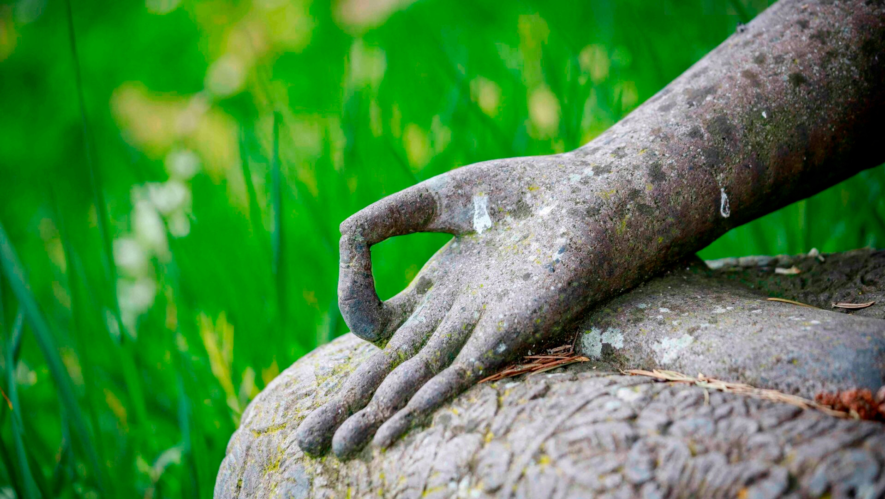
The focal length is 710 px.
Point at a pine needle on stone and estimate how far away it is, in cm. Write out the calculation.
Pixel: (738, 390)
Opposite edges: (625, 370), (850, 415)
Size in the image = sqrt((850 - 625)^2 + (415 - 370)^2) = 229 px
True size ≈ 9.0 cm
Distance = focal length * true size / size in the image = 710 * 9.0 / 229 = 27.9 cm
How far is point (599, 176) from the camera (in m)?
0.34
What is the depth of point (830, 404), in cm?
26.4
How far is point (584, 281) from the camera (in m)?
0.32
